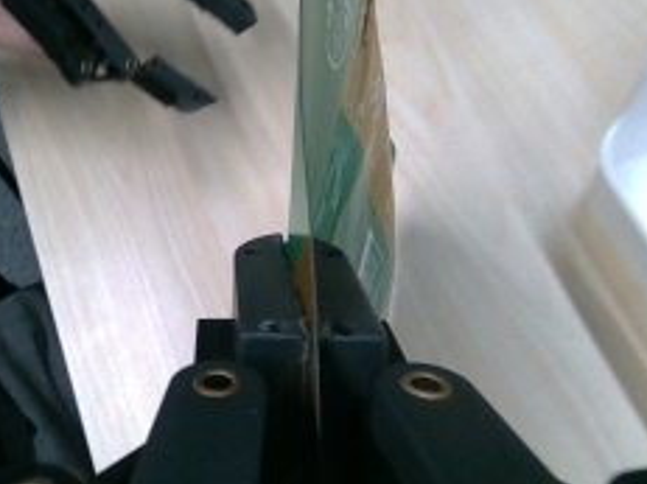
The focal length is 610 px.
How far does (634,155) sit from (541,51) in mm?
77

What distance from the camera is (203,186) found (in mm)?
349

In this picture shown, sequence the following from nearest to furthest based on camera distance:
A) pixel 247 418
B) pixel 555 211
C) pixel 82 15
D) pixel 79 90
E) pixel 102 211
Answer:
pixel 247 418
pixel 82 15
pixel 555 211
pixel 102 211
pixel 79 90

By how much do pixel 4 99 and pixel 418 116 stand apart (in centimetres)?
27.1

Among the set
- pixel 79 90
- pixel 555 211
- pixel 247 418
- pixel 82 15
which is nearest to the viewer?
pixel 247 418

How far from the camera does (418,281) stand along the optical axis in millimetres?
318

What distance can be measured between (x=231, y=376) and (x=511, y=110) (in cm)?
30.5

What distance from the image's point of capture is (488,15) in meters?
0.365

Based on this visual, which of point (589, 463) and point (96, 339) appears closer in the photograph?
point (589, 463)

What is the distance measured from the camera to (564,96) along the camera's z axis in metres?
0.344

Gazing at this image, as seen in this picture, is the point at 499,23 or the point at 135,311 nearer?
the point at 135,311

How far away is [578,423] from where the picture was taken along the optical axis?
0.955 ft

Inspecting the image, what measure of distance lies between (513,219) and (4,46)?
0.276 m

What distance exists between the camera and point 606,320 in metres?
0.304

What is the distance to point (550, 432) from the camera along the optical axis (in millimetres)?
291

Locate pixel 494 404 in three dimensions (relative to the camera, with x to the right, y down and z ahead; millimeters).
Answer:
(77, 75, 296)

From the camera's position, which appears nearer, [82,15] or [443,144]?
[82,15]

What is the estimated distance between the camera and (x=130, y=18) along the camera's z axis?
395mm

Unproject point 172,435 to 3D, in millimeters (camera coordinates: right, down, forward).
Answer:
(-16, 20, 62)

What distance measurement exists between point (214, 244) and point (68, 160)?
115 millimetres

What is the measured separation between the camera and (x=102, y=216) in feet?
1.141

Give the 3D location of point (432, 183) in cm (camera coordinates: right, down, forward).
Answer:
(5.6, -3.1, 33.5)

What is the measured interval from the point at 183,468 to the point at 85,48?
0.858 ft
